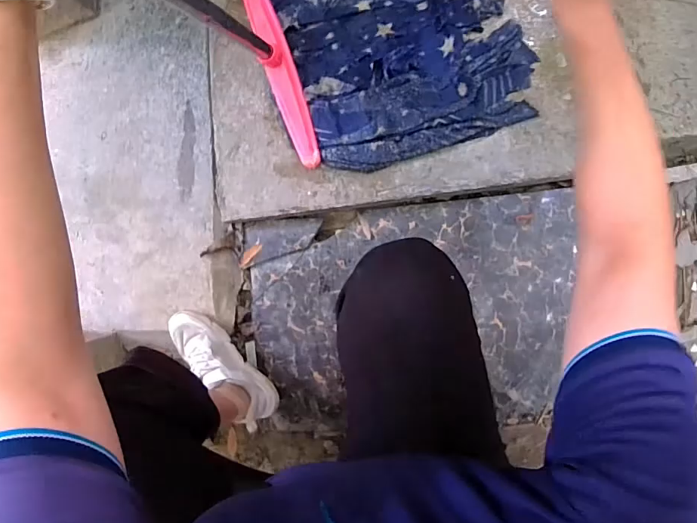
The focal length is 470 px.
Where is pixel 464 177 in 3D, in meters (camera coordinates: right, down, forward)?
(0.191, -0.131, 0.738)

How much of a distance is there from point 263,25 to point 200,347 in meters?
0.561

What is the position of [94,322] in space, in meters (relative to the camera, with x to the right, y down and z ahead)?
(-0.518, 0.143, 0.862)

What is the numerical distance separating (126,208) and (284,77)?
406 mm

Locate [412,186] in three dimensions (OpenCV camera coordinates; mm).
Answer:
(104, -120, 747)

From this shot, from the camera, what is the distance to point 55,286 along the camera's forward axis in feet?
0.735

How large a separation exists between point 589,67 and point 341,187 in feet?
1.642

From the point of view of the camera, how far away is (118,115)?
0.814 m

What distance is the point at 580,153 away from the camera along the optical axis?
330mm

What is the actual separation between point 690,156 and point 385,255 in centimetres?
71.7

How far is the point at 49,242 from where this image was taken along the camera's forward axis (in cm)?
21.7

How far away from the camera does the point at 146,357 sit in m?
0.602

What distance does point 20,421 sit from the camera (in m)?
0.187

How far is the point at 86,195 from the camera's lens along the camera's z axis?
32.91 inches

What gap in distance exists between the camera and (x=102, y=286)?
0.857 m

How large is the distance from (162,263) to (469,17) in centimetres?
71.3

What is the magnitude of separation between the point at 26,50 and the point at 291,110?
0.561 metres

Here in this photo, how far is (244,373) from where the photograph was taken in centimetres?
80.9
